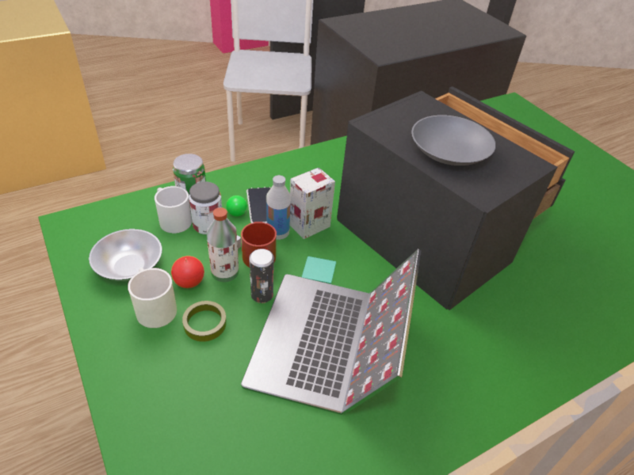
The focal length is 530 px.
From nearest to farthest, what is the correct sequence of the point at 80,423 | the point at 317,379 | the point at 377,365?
the point at 377,365
the point at 317,379
the point at 80,423

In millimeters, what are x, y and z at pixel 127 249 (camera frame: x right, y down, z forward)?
(-475, 31, 1317)

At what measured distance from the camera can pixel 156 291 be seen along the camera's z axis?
1.212 metres

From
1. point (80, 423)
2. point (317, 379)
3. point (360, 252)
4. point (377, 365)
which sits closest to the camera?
point (377, 365)

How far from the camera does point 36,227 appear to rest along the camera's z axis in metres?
2.465

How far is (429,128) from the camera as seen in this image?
1.213 meters

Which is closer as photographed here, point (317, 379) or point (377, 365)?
point (377, 365)

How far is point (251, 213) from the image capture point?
4.740 ft

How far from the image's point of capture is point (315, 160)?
1654mm

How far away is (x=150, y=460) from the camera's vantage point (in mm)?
959

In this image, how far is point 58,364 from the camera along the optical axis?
196.3cm

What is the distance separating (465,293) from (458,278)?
0.334 ft

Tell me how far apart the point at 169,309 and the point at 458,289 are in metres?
0.650

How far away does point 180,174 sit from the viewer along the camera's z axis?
135.9 cm

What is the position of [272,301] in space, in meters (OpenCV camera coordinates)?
(-0.106, 0.150, 1.241)

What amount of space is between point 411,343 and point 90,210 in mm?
913

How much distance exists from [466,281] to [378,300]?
0.693 ft

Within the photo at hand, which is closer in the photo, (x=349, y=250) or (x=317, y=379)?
(x=317, y=379)

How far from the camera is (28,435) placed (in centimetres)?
176.8

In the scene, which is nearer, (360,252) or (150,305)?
(150,305)

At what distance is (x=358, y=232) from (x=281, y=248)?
0.210m

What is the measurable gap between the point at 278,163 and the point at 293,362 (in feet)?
2.364

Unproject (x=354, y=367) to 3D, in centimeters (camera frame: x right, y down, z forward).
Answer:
(7.9, 27.2, 109.8)
